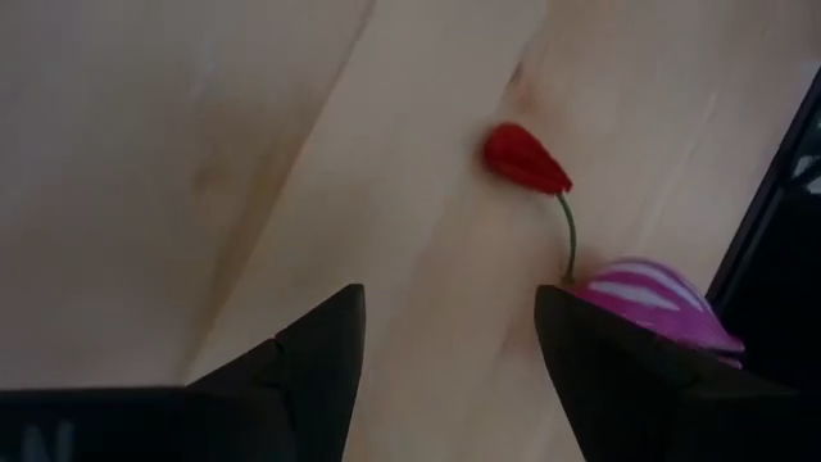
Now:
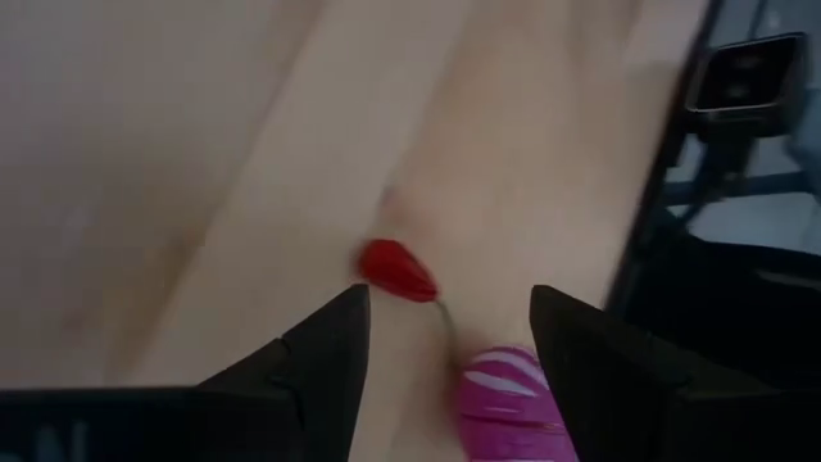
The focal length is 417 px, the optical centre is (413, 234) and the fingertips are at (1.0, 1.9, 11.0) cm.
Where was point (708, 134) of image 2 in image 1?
out of view
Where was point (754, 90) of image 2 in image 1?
out of view
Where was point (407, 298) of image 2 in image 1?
[533, 189]
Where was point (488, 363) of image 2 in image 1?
[616, 274]
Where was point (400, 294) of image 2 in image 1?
[526, 185]
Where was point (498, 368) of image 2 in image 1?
[631, 280]
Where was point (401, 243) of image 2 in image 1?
[529, 130]
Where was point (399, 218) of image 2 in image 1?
[528, 104]
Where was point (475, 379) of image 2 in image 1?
[604, 289]
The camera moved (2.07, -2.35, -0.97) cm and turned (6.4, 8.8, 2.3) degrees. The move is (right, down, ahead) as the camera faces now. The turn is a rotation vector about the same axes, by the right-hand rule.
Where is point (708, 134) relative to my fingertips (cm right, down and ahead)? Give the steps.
Same point in image 1: out of view, so can't triangulate
Depth ≈ 24.1 cm
Right of the camera ≈ 17.3 cm
Down from the camera ≈ -5.9 cm
Offset = (right, down, depth) - fingertips = (17.3, -5.9, 24.1) - (1.0, 1.9, 11.0) = (16.3, -7.8, 13.1) cm
Between the fingers? no
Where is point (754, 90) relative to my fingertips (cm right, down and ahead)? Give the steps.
Same point in image 1: out of view, so can't triangulate
Depth ≈ 22.3 cm
Right of the camera ≈ 18.5 cm
Down from the camera ≈ -7.8 cm
Offset = (right, down, depth) - fingertips = (18.5, -7.8, 22.3) - (1.0, 1.9, 11.0) = (17.5, -9.7, 11.3) cm
Between the fingers? no
